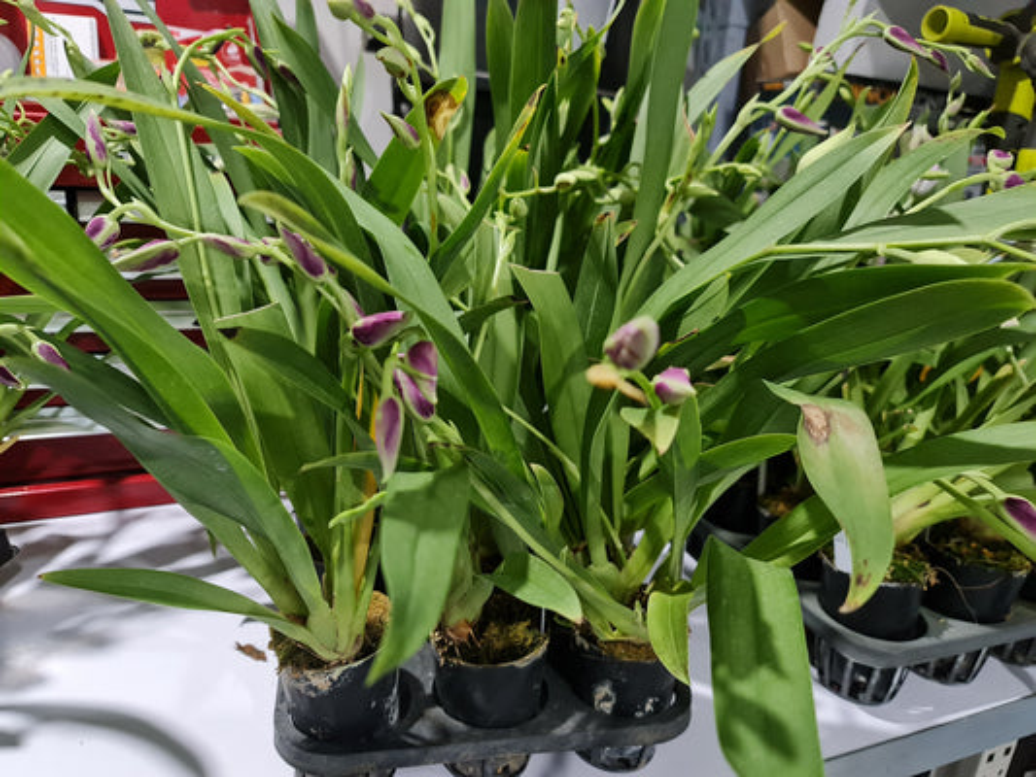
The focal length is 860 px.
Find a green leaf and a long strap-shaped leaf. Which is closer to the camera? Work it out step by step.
Green leaf: at (179, 595), depth ≈ 48.0 cm
Long strap-shaped leaf: at (203, 486), depth ≈ 43.4 cm
Comparison: 43.4 < 48.0
Answer: long strap-shaped leaf
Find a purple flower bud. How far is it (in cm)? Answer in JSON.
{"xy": [387, 434], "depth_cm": 35.8}
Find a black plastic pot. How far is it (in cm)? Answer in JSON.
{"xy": [613, 692], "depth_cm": 52.9}
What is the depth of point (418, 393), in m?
0.37
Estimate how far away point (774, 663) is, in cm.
41.3
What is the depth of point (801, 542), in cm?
50.2
